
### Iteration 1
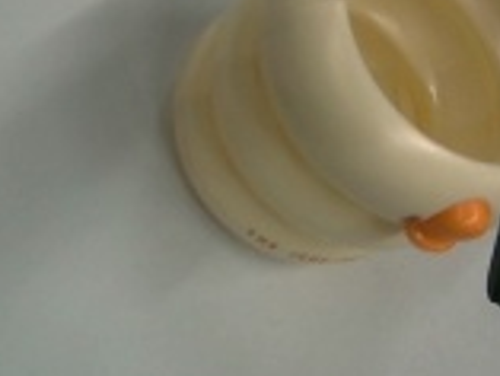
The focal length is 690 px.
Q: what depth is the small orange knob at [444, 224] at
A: 20cm
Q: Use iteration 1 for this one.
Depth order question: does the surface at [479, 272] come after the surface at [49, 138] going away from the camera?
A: yes
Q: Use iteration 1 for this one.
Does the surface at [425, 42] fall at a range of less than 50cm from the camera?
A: yes

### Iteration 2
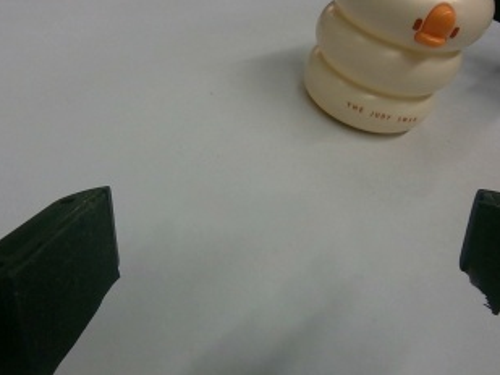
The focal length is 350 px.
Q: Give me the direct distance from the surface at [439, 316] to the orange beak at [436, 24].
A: 15cm
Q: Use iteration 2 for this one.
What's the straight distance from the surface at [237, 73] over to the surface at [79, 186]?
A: 16cm
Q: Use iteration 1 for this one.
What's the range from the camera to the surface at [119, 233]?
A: 25cm
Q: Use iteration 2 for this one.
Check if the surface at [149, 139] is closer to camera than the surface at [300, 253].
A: no
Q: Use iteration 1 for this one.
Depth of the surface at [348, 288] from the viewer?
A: 28cm
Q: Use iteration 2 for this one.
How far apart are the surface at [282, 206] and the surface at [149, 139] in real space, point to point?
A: 9cm
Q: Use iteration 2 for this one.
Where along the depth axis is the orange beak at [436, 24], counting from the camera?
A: 19cm
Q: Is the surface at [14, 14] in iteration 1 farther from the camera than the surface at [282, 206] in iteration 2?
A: yes
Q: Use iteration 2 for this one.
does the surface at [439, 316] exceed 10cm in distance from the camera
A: yes
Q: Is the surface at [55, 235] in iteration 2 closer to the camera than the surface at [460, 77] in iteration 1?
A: yes
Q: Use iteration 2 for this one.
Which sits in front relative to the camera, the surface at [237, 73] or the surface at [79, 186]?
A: the surface at [79, 186]
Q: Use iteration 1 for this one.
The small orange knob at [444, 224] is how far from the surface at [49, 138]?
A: 13cm
